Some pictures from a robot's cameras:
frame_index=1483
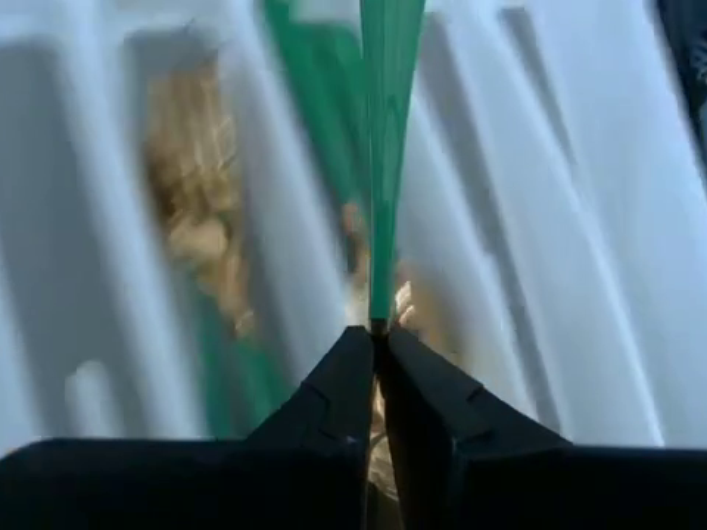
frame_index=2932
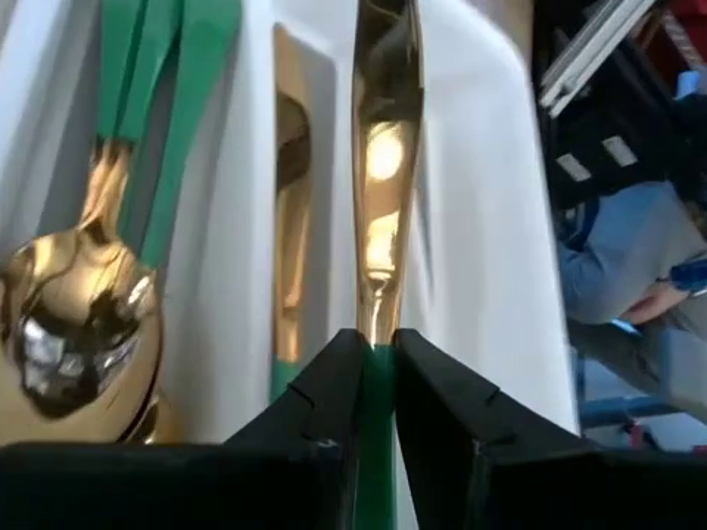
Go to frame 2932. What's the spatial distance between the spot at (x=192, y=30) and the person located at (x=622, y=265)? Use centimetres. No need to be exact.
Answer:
53 cm
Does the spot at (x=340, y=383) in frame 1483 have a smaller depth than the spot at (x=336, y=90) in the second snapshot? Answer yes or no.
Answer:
yes
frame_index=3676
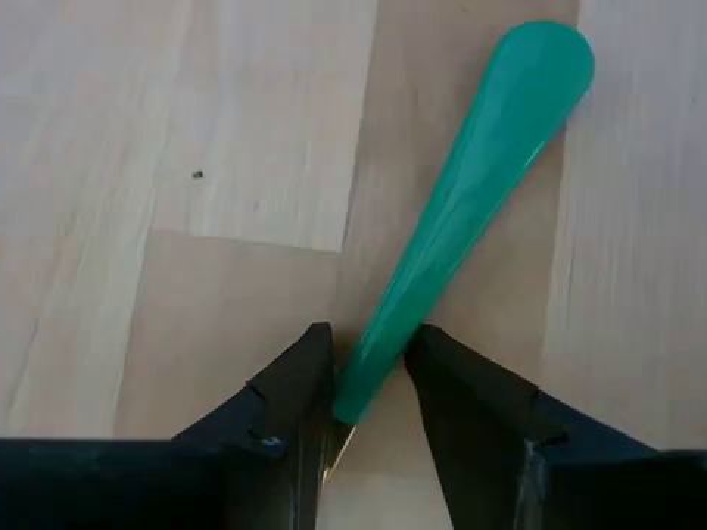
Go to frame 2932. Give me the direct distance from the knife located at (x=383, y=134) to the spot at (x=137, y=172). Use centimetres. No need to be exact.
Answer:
6 cm
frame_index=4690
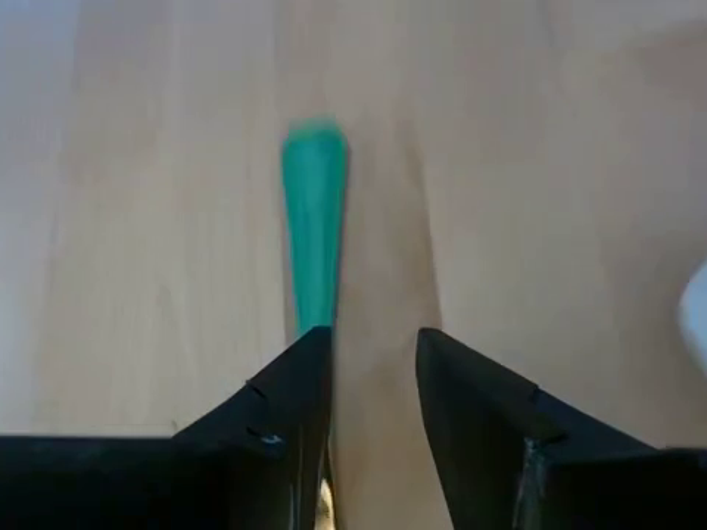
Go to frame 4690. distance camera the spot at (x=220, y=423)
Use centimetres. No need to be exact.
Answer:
6 cm
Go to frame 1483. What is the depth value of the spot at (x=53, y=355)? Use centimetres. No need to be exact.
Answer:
16 cm
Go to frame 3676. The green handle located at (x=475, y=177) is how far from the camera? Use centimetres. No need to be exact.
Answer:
11 cm
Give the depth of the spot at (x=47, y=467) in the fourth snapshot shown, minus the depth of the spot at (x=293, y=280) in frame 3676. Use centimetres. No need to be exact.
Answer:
-8 cm
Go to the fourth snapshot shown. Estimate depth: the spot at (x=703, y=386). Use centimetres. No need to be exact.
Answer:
12 cm
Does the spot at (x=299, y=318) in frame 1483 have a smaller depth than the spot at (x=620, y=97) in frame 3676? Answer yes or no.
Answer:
no
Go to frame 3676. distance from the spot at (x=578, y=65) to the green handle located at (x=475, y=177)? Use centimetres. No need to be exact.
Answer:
3 cm
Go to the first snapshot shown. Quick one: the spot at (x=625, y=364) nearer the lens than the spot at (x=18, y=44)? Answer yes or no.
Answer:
no
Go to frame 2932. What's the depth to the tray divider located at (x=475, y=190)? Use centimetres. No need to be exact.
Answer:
22 cm
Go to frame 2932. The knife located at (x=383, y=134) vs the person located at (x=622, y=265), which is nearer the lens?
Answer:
the knife
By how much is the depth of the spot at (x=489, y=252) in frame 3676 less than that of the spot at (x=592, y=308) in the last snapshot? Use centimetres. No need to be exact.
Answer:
2 cm
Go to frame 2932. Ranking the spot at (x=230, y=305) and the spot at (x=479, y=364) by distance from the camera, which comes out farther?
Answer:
the spot at (x=479, y=364)
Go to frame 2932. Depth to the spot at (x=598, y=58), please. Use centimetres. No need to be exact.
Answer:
34 cm
